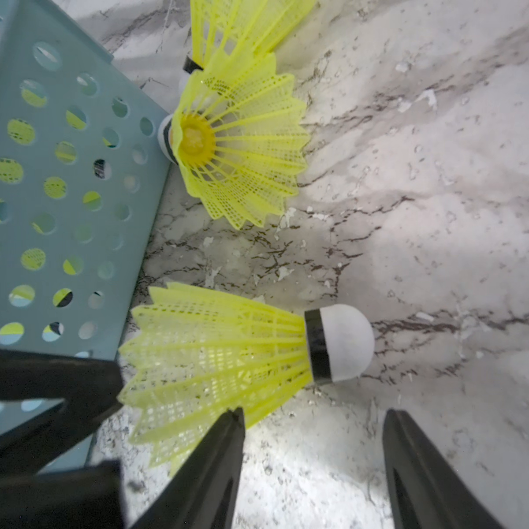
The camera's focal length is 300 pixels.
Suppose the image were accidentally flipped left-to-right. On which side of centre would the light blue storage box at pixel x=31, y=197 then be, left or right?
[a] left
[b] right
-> b
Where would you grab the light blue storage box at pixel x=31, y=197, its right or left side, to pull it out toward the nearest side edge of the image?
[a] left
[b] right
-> a
